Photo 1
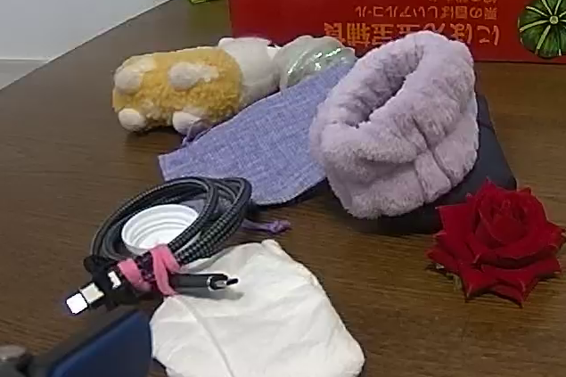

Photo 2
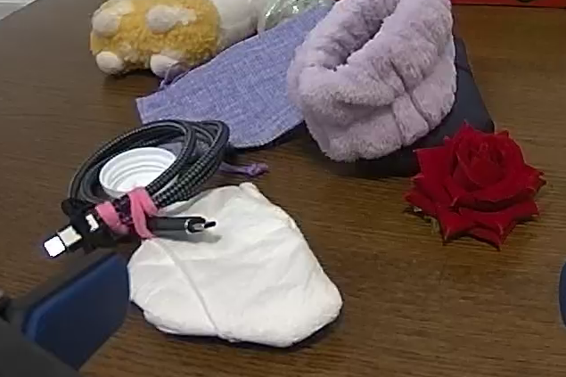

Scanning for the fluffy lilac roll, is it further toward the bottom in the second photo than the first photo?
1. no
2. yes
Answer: 1. no
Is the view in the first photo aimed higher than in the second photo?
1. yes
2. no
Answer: 1. yes
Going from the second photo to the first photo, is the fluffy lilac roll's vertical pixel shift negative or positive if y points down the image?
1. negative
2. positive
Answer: 2. positive
